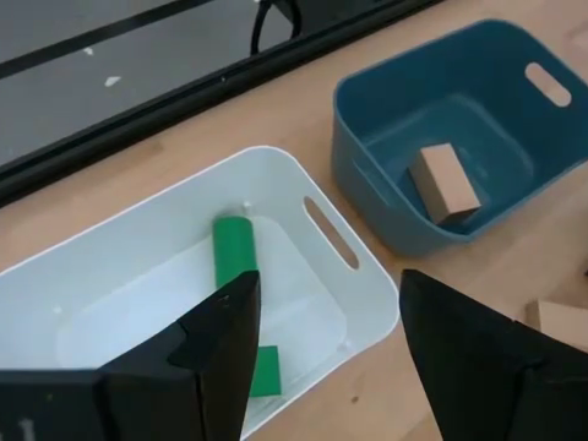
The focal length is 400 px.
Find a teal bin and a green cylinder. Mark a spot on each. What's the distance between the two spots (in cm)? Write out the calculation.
Teal bin: pixel (452, 93), depth ≈ 38.9 cm
Green cylinder: pixel (232, 228), depth ≈ 29.0 cm
Gap across the image ≈ 24.1 cm
Depth gap = 38.9 - 29.0 = 9.9 cm
Straight-line distance = sqrt(gap across the image^2 + depth gap^2) = sqrt(24.1^2 + 9.9^2) = 26.1 cm
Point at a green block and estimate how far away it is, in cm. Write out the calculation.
Position in the image: (267, 385)
Opposite edges: (265, 347), (265, 396)
Size in pixels = 396 - 347 = 49 px
Physical size ≈ 3.0 cm
Distance from the camera = focal length * physical size / size in pixels = 400 * 3.0 / 49 = 24.5 cm
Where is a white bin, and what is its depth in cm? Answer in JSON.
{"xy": [63, 311], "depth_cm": 26.1}
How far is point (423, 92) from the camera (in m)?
0.36
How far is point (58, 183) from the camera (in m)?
0.32
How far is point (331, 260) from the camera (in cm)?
27.1
